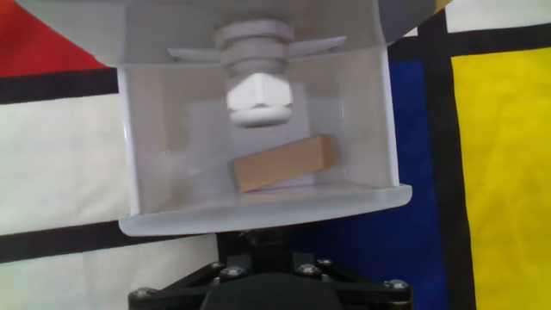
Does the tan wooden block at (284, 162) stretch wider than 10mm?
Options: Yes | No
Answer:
Yes
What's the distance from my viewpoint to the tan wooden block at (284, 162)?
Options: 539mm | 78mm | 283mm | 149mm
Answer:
283mm
